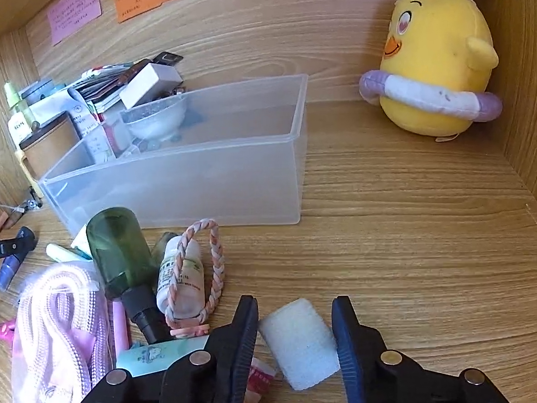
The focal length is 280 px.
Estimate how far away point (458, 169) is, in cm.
23.5
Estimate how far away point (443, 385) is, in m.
0.065
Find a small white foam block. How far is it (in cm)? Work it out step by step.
Pixel: (301, 343)
Opposite edges: (274, 359), (329, 329)
Apparent size = √((329 - 274)² + (359 - 329)²) = 63 px
Real size ≈ 2.5 cm
Depth = focal length × real size / apparent size = 280 × 2.5 / 63 = 11.1 cm
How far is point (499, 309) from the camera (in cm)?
13.4
